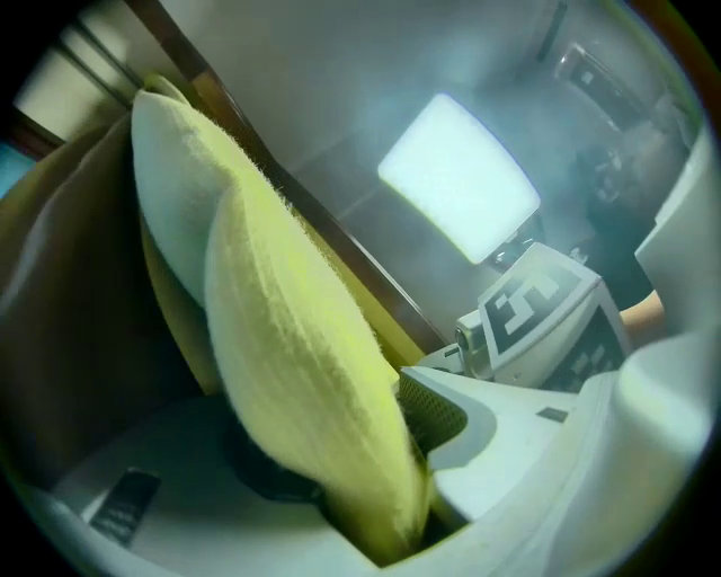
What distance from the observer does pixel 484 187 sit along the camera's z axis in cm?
38.9

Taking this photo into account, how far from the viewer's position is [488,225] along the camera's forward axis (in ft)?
1.422
